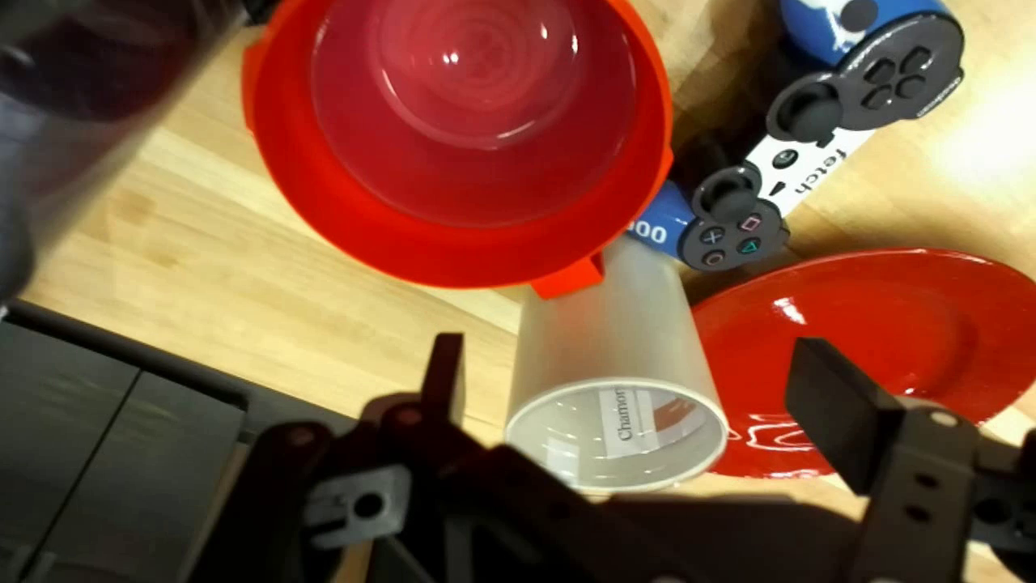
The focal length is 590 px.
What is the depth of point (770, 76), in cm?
22.6
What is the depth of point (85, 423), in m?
2.19
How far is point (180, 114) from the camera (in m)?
0.29
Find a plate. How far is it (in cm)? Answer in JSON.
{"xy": [923, 312], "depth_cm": 36.3}
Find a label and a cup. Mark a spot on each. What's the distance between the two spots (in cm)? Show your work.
Label: pixel (649, 418), depth ≈ 31.3 cm
Cup: pixel (617, 419), depth ≈ 32.1 cm
Difference in the image plane ≈ 1.6 cm
Depth difference = 32.1 - 31.3 = 0.8 cm
Straight-line distance = √(difference in the image plane² + depth difference²) = √(1.6² + 0.8²) = 1.8 cm
